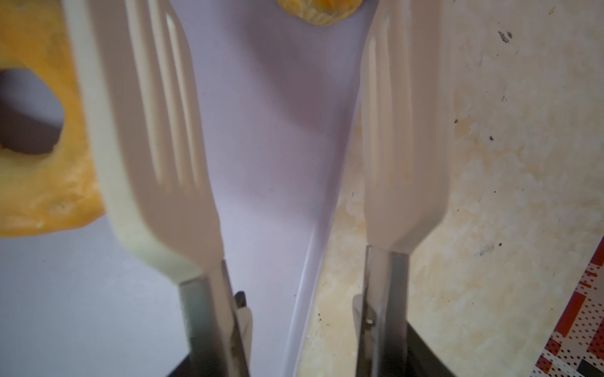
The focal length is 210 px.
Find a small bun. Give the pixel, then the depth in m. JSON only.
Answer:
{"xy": [318, 13], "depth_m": 0.112}

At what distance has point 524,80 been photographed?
197 mm

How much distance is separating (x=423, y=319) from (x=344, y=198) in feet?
0.524

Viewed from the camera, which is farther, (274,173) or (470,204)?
(470,204)

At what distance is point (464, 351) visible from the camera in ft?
0.810

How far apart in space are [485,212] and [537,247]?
0.106 meters

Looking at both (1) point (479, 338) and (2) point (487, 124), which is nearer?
(2) point (487, 124)

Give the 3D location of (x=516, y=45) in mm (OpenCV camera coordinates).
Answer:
(186, -115, 187)

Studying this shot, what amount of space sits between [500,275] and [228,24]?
13.46 inches

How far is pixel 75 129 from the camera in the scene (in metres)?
0.093

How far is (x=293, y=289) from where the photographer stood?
0.535ft

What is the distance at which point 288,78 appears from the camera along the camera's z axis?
13.4cm

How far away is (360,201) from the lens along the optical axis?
16.9 centimetres

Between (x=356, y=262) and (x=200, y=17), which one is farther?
(x=356, y=262)

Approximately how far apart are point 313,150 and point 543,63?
0.789ft

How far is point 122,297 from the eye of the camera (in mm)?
132

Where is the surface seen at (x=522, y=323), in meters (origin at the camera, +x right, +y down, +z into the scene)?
(0.276, 0.167, 0.270)

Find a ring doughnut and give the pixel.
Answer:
(42, 147)

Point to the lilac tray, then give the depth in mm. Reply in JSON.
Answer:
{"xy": [271, 130], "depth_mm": 137}

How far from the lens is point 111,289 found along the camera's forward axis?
0.424 feet
